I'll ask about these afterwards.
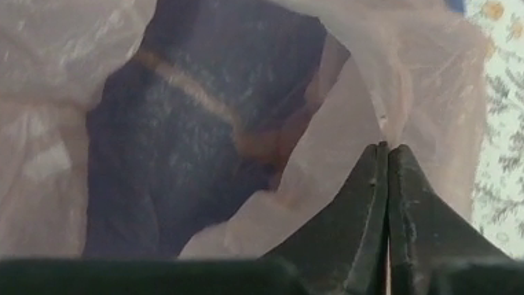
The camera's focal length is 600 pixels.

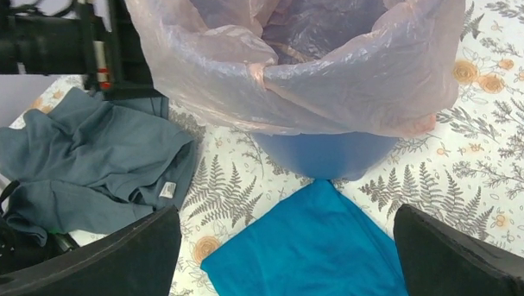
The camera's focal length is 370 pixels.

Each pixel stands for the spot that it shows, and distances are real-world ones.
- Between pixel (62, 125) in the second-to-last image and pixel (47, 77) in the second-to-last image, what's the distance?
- 19 millimeters.
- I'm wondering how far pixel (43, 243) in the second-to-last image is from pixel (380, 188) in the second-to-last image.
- 159 millimeters.
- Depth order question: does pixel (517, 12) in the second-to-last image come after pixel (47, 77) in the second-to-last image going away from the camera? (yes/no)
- Yes.
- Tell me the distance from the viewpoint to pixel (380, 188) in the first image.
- 111 millimeters.
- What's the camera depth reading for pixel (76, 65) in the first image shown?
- 241 millimeters.
